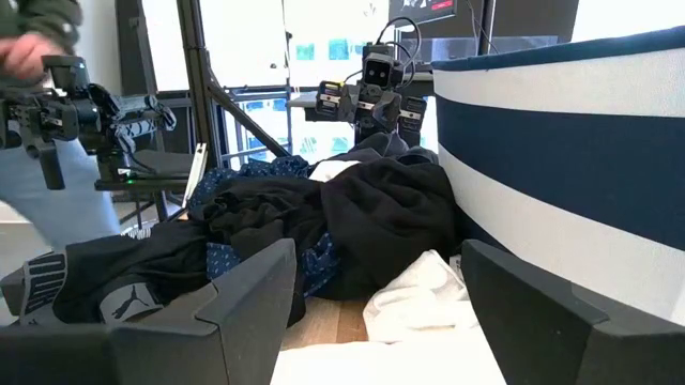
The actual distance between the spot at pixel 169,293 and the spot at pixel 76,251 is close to 9.7 cm.
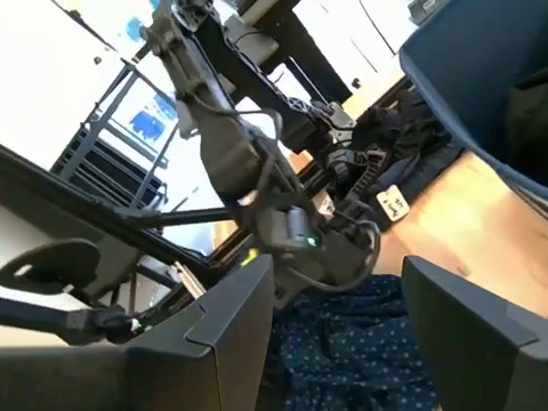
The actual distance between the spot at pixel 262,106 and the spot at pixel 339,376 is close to 42.1 cm.
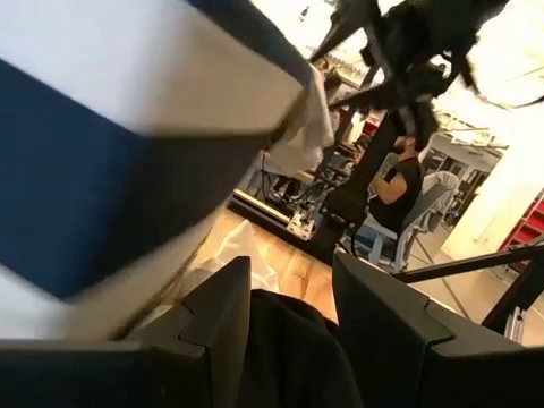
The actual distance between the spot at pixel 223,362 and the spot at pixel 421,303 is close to 4.0 cm.
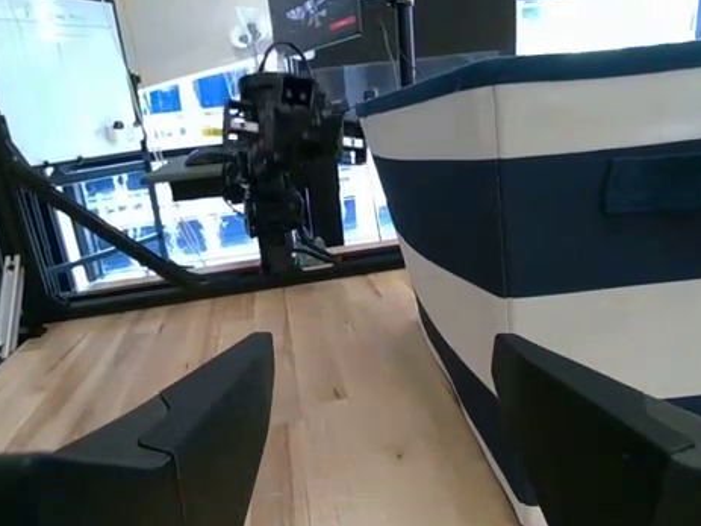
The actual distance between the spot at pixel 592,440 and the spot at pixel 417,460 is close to 31.0 cm.
